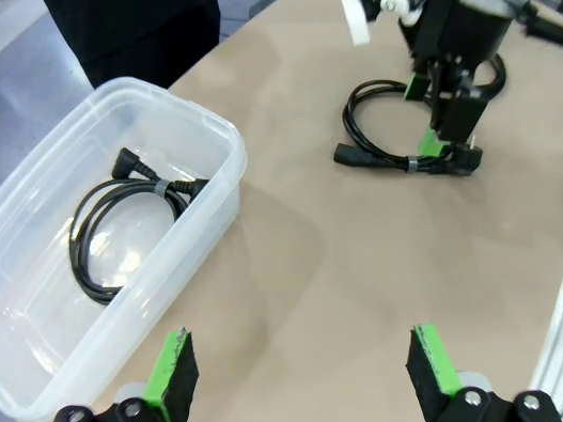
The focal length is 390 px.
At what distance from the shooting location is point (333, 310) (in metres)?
0.38

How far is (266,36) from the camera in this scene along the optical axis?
0.60 m

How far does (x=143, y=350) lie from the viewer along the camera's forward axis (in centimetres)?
36.4

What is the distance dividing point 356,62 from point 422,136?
0.17 meters

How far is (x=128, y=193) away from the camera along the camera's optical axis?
16.77 inches

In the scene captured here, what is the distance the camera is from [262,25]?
61.7 cm

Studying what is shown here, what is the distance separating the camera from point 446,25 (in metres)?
0.27

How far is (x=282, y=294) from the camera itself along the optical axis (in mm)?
387

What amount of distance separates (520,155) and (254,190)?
0.36 metres

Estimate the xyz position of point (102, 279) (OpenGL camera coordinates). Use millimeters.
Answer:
(-201, -74, -397)

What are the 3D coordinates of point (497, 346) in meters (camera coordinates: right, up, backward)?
(0.225, -0.141, -0.343)

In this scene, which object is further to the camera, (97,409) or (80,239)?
(80,239)

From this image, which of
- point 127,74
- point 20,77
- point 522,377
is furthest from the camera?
point 20,77

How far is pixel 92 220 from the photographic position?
42.1 centimetres

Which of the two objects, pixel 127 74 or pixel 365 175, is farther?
pixel 127 74

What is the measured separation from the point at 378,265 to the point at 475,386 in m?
0.30

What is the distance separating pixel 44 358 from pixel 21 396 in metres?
0.09
